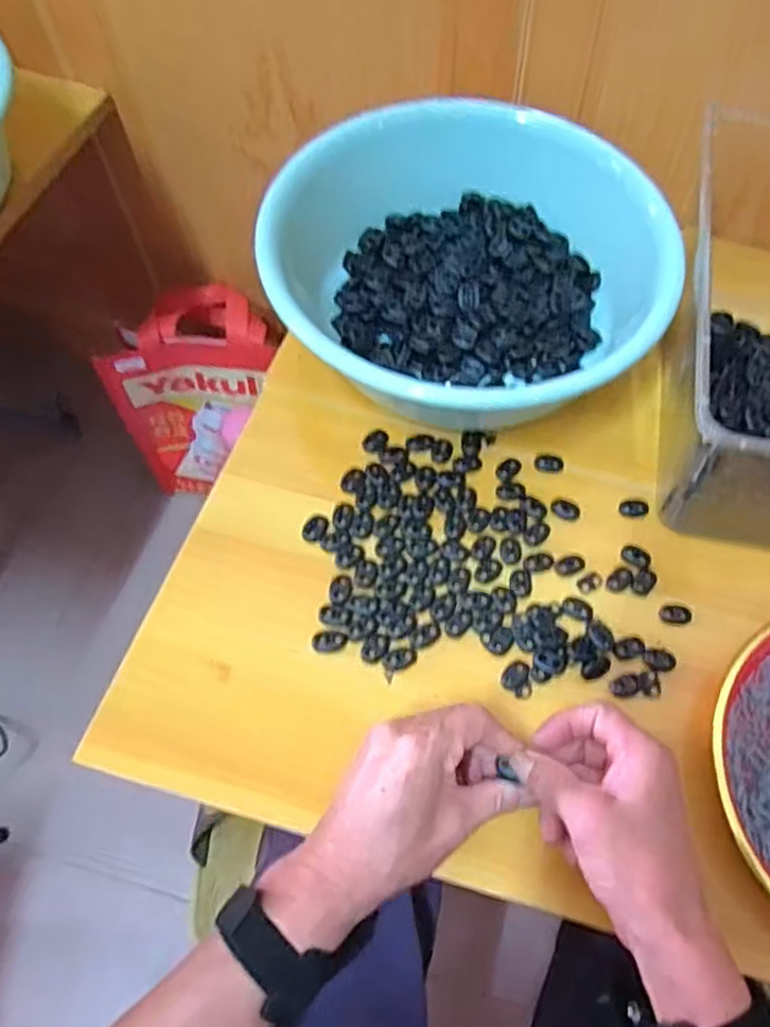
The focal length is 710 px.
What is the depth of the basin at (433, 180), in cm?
55.8
